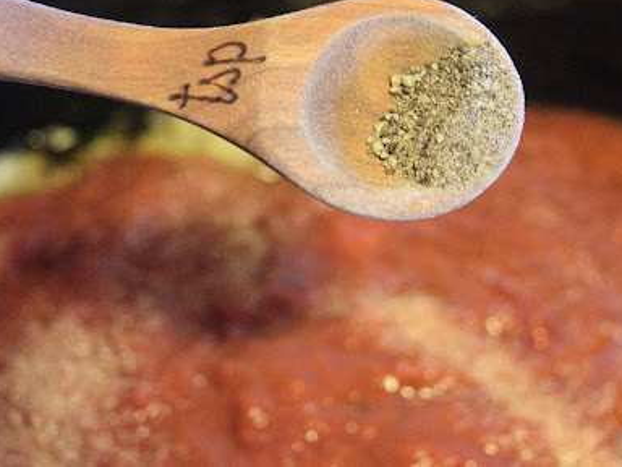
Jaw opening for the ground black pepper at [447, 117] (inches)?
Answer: 0.7 inches
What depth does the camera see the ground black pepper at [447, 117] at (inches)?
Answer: 7.9 inches
